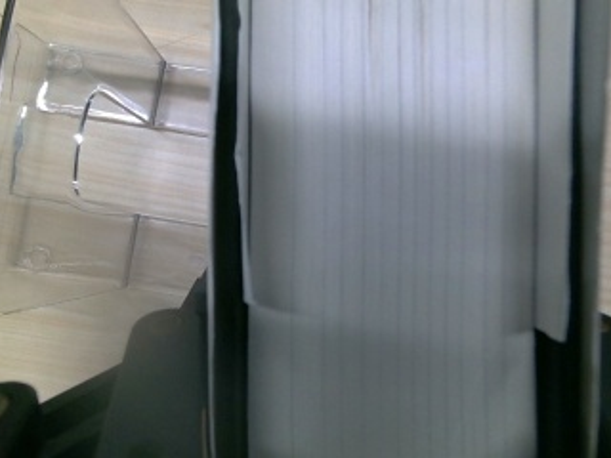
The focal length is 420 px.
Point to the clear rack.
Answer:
[71, 180]

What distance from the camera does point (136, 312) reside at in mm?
260

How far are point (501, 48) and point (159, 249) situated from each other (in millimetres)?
235

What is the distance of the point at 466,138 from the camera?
6.3 centimetres

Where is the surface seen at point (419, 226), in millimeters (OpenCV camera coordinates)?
(17, 0, 63)

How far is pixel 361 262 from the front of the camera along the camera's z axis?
0.063 m

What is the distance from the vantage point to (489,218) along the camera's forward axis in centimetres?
6.3

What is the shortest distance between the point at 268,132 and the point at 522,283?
4.6 centimetres

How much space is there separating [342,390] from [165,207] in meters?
0.221

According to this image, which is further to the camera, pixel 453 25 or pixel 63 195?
pixel 63 195

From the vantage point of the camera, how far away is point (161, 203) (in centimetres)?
26.1

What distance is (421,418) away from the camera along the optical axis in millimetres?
64

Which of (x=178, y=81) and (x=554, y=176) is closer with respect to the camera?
(x=554, y=176)

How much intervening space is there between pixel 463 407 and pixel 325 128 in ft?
0.157

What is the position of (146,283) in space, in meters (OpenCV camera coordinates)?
(-0.099, 0.034, 0.260)

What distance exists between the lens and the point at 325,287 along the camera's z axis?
0.209 feet

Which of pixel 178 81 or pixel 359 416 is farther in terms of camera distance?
pixel 178 81

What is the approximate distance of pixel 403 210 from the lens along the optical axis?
6.3 cm
